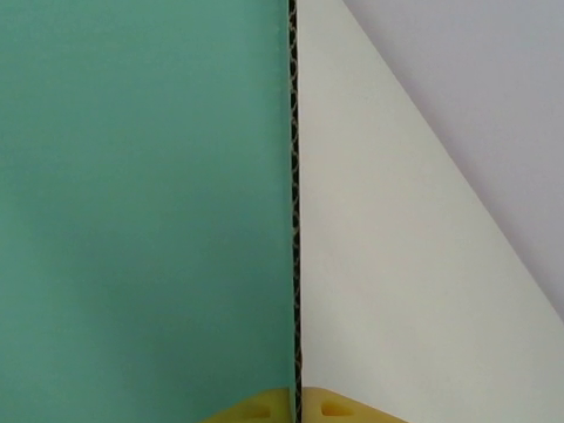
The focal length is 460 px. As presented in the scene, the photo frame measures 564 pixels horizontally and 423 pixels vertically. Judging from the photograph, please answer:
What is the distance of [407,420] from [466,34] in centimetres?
35.2

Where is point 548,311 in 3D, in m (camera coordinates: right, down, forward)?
(0.276, 0.103, 0.462)

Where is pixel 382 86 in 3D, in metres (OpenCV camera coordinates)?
(0.099, -0.122, 0.454)

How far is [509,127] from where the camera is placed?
44.2 centimetres

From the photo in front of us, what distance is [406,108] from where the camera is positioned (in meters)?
0.47

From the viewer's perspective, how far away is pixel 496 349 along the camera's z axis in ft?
1.22

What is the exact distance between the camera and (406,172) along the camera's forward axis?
0.41 m

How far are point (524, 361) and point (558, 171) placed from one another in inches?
7.10

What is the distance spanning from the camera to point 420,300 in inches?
13.25

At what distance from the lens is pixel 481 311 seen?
1.258 feet

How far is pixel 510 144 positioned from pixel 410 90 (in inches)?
4.54

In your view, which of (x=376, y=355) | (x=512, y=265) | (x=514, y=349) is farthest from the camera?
(x=512, y=265)

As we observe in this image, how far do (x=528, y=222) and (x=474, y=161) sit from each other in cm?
8.2

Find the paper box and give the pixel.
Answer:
(110, 192)

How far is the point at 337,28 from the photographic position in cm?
44.7

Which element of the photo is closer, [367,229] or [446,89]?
[367,229]

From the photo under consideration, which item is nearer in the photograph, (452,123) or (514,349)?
(514,349)

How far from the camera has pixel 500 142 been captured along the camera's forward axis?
45.2 cm
